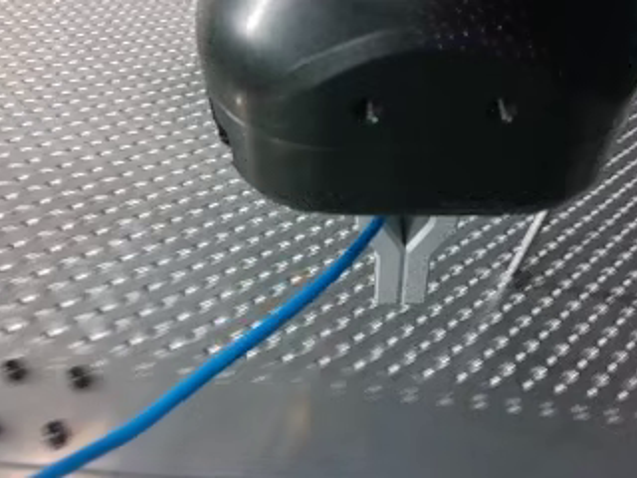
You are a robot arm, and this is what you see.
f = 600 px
Input: Can you tell how much farther the camera is from the point at (235,218) than from the point at (389,457) (centimeters)?
Output: 11.8
Input: Based on this photo, what's the distance between the point at (389,457) and the point at (160,439) (centimeters)?
Output: 10.9
Input: How far off is the point at (160,439) from whoever took this picture (centimeters)?
Output: 28.4
